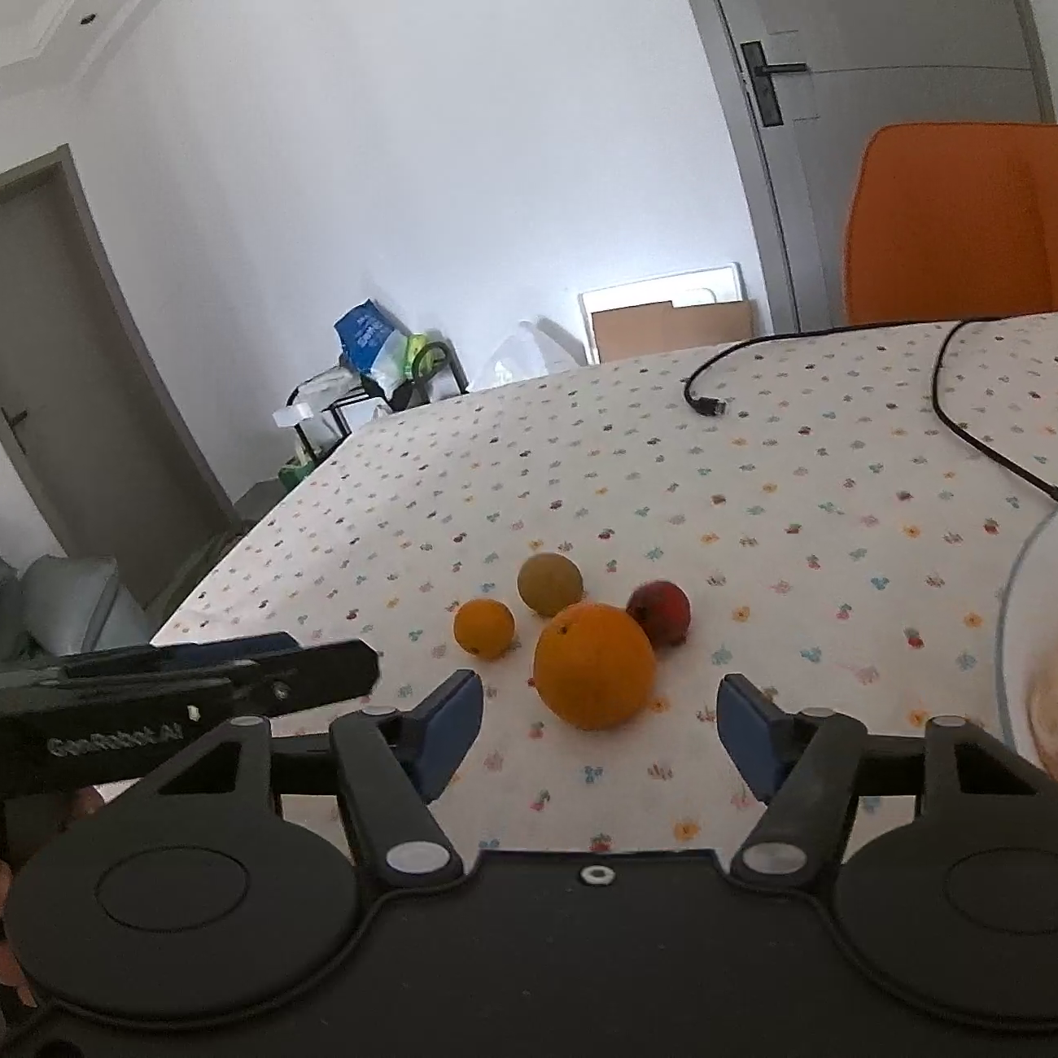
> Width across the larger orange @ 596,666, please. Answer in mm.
39 millimetres or so.
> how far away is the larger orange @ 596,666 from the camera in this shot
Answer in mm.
185 millimetres, roughly.
